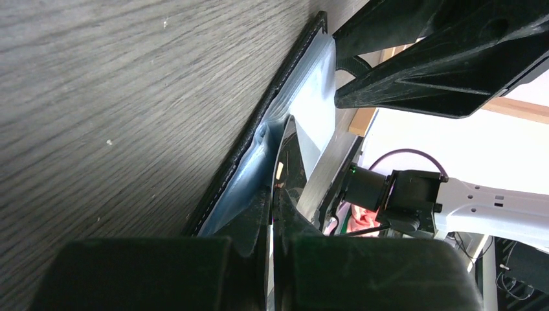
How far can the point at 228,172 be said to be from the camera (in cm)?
12.0

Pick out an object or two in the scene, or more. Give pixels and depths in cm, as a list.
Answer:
- thin dark glossy card (289, 162): 16.1 cm

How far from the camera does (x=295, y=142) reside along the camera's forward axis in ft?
0.527

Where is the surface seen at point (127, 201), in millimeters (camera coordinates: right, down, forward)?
(-42, 13, 79)

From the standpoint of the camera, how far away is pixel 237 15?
0.095 m

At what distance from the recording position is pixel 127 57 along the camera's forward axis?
0.213ft

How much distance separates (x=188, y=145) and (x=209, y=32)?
0.120 feet

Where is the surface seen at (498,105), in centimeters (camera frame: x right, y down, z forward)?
(31.3, -7.3, 38.5)

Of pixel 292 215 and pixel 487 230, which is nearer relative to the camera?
pixel 292 215

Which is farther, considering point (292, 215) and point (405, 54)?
point (405, 54)

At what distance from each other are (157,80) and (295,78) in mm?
81

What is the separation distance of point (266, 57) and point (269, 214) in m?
0.066

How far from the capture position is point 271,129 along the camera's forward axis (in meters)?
0.135

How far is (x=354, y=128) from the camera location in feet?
1.249

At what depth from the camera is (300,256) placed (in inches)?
1.30

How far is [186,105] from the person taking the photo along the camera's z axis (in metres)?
0.087

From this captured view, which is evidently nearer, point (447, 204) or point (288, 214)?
point (288, 214)

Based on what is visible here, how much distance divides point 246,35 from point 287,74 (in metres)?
0.037
